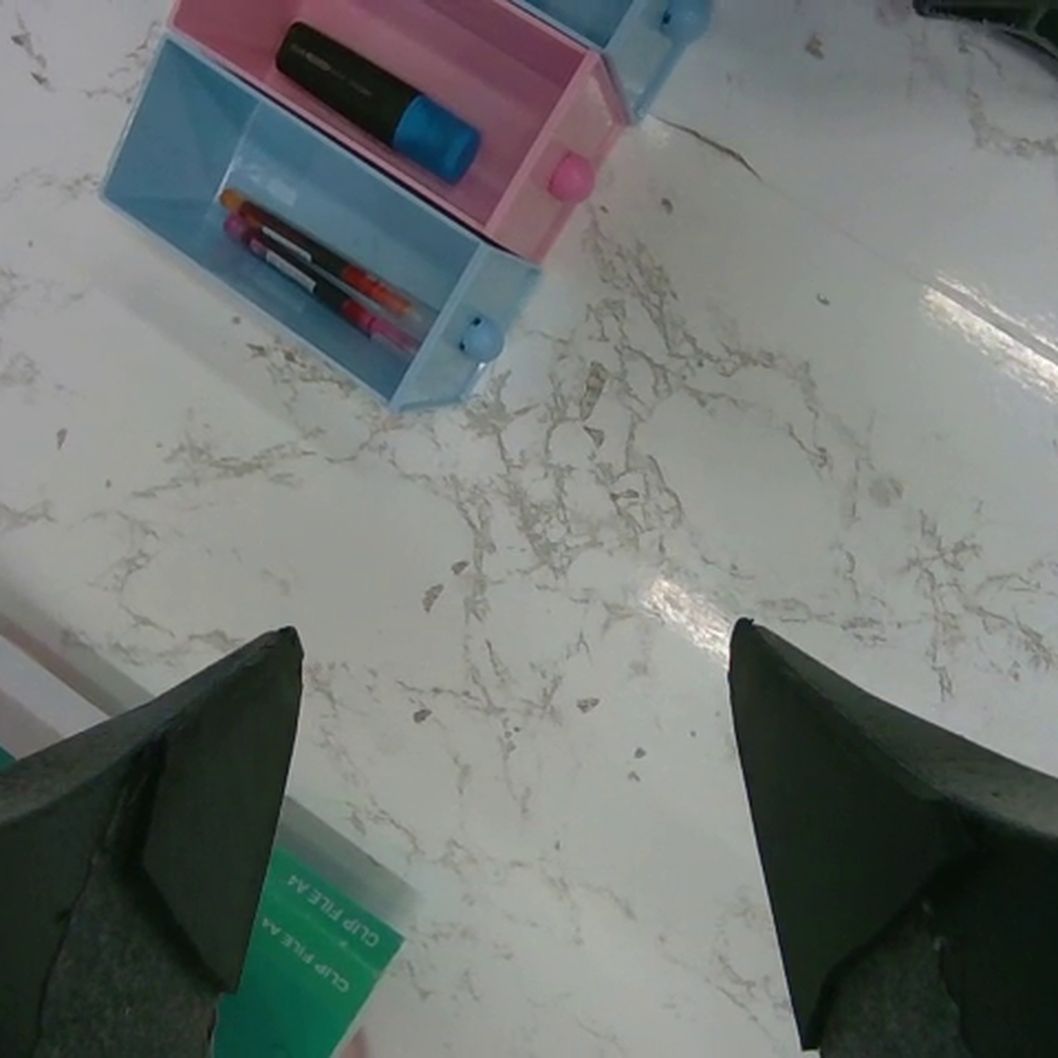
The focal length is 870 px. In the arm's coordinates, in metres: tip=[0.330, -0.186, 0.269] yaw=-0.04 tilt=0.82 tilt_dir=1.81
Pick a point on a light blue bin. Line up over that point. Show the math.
Light blue bin: at (203, 133)
Spot straight below the gripper: (678, 520)
Offset right in the image: about -0.211 m
Offset up in the image: about 0.179 m
Image right, in the arm's axes = (cos(yaw), sin(yaw)) = (cos(-0.04), sin(-0.04)) = (0.999, -0.040)
Image up, in the arm's axes = (-sin(yaw), cos(yaw)) = (0.040, 0.999)
Move = offset right * image right + offset up * image up = -0.211 * (0.999, -0.040) + 0.179 * (0.040, 0.999) = (-0.204, 0.187) m
New position = tip + move = (0.330, -0.186) + (-0.204, 0.187) = (0.126, 0.001) m
Length of the move = sqrt((-0.204)^2 + 0.187^2) = 0.277 m
Lined up to begin with (within 0.02 m)? 0.277 >= 0.02, so no
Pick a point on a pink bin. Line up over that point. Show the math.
Pink bin: at (569, 122)
Spot straight below the gripper: (678, 520)
Offset right in the image: about -0.033 m
Offset up in the image: about 0.153 m
Image right, in the arm's axes = (cos(yaw), sin(yaw)) = (cos(-0.04), sin(-0.04)) = (0.999, -0.040)
Image up, in the arm's axes = (-sin(yaw), cos(yaw)) = (0.040, 0.999)
Move = offset right * image right + offset up * image up = -0.033 * (0.999, -0.040) + 0.153 * (0.040, 0.999) = (-0.027, 0.154) m
New position = tip + move = (0.330, -0.186) + (-0.027, 0.154) = (0.303, -0.032) m
Length of the move = sqrt((-0.027)^2 + 0.154^2) = 0.156 m
Lined up to begin with (within 0.02 m)? 0.156 >= 0.02, so no
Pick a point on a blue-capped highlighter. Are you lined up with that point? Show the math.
Blue-capped highlighter: at (389, 109)
Spot straight below the gripper: (678, 520)
Offset right in the image: about -0.125 m
Offset up in the image: about 0.184 m
Image right, in the arm's axes = (cos(yaw), sin(yaw)) = (cos(-0.04), sin(-0.04)) = (0.999, -0.040)
Image up, in the arm's axes = (-sin(yaw), cos(yaw)) = (0.040, 0.999)
Move = offset right * image right + offset up * image up = -0.125 * (0.999, -0.040) + 0.184 * (0.040, 0.999) = (-0.118, 0.189) m
New position = tip + move = (0.330, -0.186) + (-0.118, 0.189) = (0.212, 0.003) m
Length of the move = sqrt((-0.118)^2 + 0.189^2) = 0.223 m
Lined up (within 0.02 m)? 0.223 >= 0.02, so no
